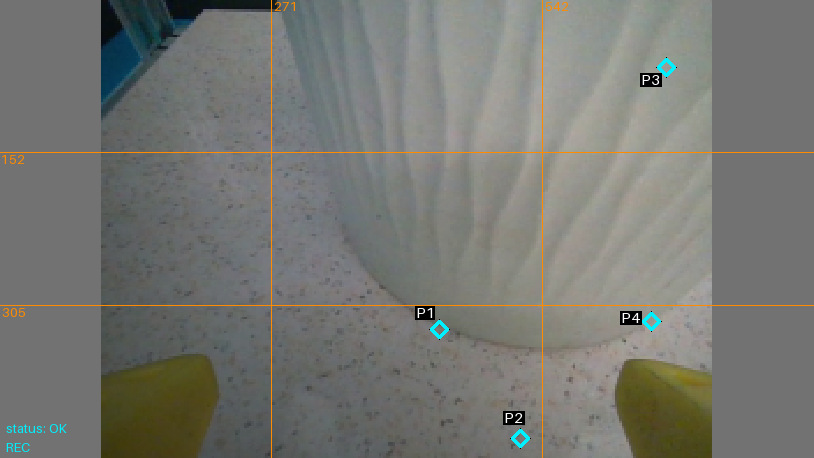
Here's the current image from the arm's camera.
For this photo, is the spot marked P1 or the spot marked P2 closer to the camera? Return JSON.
{"estimate": "spot marked P2"}
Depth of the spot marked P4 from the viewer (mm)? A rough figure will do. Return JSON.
{"estimate_mm": 193}
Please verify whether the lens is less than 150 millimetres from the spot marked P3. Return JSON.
{"estimate": true}
